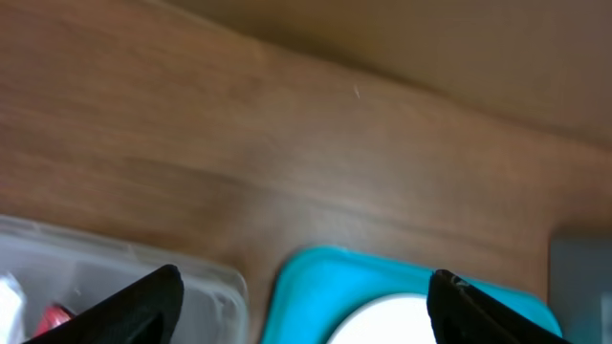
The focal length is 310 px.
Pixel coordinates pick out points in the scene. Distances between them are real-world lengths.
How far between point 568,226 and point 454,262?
0.15 m

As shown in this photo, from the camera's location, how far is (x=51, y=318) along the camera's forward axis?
10.11 inches

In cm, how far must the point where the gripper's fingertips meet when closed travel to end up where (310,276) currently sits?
22.7

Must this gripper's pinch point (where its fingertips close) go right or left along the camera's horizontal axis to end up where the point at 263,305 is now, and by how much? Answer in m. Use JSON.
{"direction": "left", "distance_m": 0.041}

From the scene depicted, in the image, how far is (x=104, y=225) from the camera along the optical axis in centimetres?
29.8

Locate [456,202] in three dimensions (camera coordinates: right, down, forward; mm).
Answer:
(172, 34, 356)

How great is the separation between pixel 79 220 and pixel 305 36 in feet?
0.99

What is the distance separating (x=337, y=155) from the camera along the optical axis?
1.142 ft

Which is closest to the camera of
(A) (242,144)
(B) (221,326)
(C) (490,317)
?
(C) (490,317)

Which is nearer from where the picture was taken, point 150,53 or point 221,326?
point 221,326

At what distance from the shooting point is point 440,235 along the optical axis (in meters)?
0.34

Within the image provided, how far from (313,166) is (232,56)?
0.16 metres

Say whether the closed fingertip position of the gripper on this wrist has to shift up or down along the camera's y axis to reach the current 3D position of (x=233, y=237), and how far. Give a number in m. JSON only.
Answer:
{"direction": "down", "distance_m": 0.032}

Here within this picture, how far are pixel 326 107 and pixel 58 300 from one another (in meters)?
0.32

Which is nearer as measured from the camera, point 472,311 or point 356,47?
point 472,311

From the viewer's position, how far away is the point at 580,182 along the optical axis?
0.38 m

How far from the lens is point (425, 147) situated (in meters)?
0.36

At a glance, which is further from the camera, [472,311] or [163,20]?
[163,20]

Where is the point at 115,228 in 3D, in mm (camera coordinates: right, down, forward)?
(-186, 55, 299)

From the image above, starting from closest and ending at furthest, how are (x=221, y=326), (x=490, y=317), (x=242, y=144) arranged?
1. (x=490, y=317)
2. (x=221, y=326)
3. (x=242, y=144)

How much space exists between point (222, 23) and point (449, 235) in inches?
14.05

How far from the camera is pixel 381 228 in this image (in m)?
0.34

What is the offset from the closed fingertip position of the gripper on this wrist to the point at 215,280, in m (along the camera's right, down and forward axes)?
(-0.087, 0.071, 0.203)

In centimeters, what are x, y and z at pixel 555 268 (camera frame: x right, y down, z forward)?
(27.8, 10.7, 34.5)

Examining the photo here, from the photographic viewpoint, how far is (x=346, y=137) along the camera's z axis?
0.35m

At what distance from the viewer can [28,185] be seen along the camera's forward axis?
297mm

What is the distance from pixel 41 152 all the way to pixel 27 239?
3.34 inches
